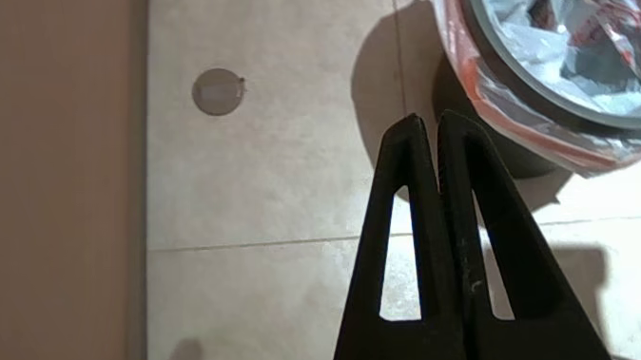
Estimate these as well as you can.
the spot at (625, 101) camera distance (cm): 52
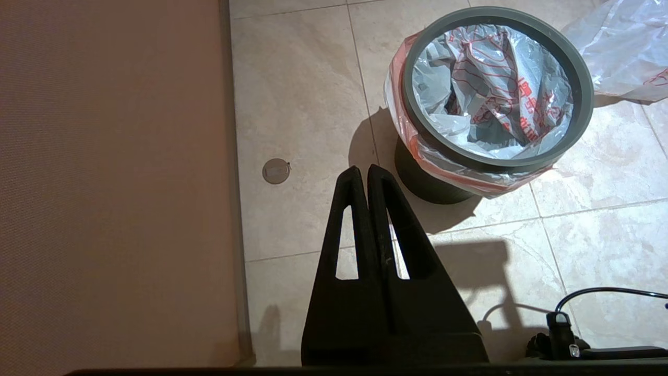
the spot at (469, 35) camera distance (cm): 51
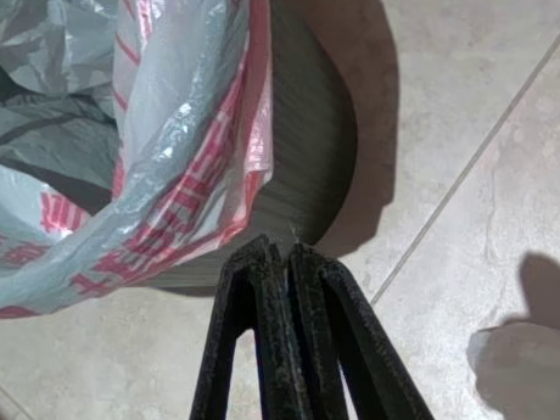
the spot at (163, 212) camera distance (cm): 30
